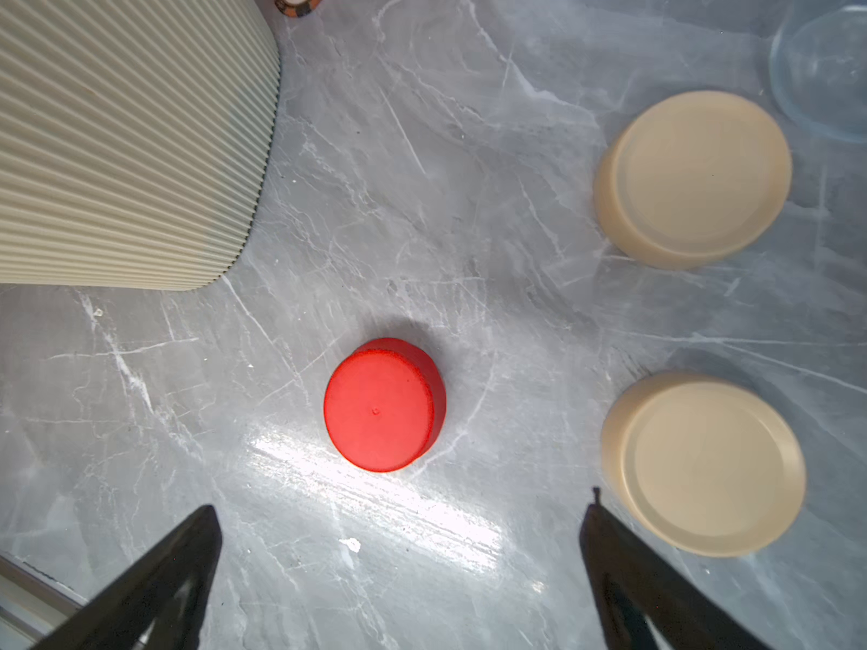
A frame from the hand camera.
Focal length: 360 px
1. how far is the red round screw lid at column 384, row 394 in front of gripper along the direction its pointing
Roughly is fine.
10 centimeters
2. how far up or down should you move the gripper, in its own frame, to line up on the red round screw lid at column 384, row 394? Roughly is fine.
down: 4 centimeters
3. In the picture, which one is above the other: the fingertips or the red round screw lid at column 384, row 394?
the red round screw lid at column 384, row 394
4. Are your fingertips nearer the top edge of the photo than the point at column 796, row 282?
no
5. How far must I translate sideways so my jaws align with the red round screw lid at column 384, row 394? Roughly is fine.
left: 1 centimeter
